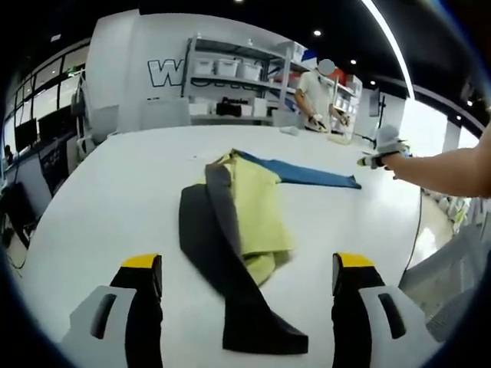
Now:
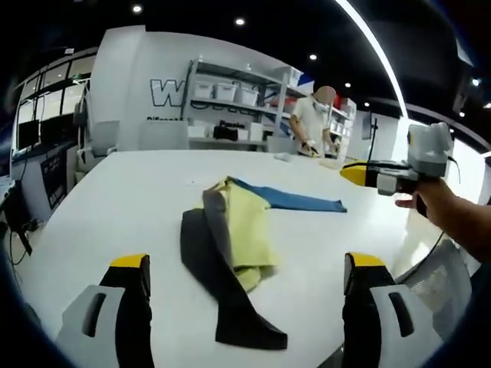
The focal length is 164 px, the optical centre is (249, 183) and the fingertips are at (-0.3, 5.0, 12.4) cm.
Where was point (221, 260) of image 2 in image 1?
[227, 246]
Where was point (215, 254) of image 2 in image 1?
[219, 239]
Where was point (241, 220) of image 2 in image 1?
[249, 196]
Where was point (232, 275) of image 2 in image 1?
[241, 265]
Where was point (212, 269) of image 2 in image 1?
[216, 258]
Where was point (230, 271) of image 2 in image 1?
[238, 260]
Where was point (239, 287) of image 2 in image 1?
[250, 280]
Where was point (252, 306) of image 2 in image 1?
[265, 303]
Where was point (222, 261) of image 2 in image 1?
[228, 247]
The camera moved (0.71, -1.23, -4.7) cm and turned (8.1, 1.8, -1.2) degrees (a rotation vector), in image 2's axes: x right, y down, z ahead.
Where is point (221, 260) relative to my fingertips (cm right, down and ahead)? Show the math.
Same point in image 1: (227, 246)
Lens distortion: too large to triangulate
Depth by eye ~ 22.0 cm
Right of the camera ~ -4.1 cm
Down from the camera ~ 11.3 cm
From the fingertips = (right, down, depth) - fingertips = (-4.1, 11.3, 22.0) - (-0.3, 5.0, 12.4) = (-3.8, 6.3, 9.6) cm
Would closing now pinch that exact spot? no
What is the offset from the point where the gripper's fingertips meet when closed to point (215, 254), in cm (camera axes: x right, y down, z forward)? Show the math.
Same point in image 1: (219, 239)
Lens distortion: too large to triangulate
Depth by eye ~ 23.2 cm
Right of the camera ~ -5.3 cm
Down from the camera ~ 10.9 cm
From the fingertips = (right, down, depth) - fingertips = (-5.3, 10.9, 23.2) - (-0.3, 5.0, 12.4) = (-5.0, 5.9, 10.8) cm
Would closing now pinch that exact spot? no
